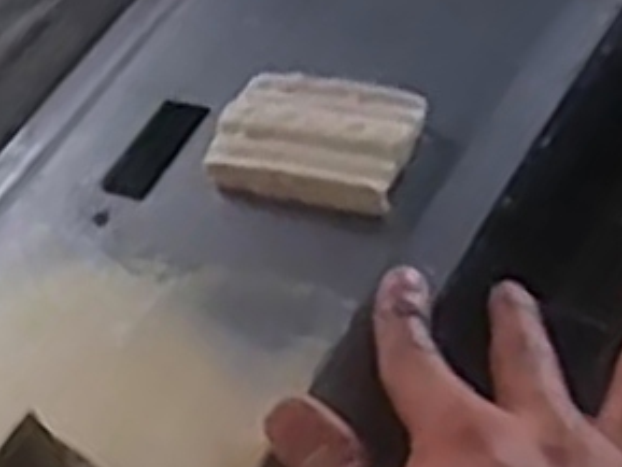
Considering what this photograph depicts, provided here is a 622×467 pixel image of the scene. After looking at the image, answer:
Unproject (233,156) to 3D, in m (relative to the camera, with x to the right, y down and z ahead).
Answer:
(-0.027, -0.027, 0.567)

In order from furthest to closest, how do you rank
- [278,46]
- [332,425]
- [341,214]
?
1. [278,46]
2. [341,214]
3. [332,425]

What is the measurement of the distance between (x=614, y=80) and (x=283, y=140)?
13.1cm

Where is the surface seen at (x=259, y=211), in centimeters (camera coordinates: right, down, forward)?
(-1.8, -0.7, 56.0)

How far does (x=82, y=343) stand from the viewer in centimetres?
53.4

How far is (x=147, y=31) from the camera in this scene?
0.664m

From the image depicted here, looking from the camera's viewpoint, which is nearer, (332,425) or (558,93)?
(332,425)

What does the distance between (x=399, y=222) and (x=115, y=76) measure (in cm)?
15.3

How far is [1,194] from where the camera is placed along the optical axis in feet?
2.008

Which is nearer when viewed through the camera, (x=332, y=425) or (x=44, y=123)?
(x=332, y=425)

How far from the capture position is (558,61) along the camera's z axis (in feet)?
1.994

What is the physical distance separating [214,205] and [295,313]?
0.197 feet

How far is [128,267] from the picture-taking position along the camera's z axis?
0.552m

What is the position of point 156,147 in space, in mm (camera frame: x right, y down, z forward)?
(-58, -32, 599)

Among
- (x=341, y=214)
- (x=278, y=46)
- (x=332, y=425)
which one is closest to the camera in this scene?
(x=332, y=425)

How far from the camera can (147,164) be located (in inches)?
23.32

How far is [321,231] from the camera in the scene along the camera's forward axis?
1.805 ft

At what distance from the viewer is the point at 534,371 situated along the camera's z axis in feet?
1.585

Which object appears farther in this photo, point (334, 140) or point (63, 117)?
point (63, 117)

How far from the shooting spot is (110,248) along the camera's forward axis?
561mm

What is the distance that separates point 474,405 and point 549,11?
22.2 centimetres

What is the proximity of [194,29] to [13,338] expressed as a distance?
0.164m

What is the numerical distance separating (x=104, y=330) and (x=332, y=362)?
8.0 cm
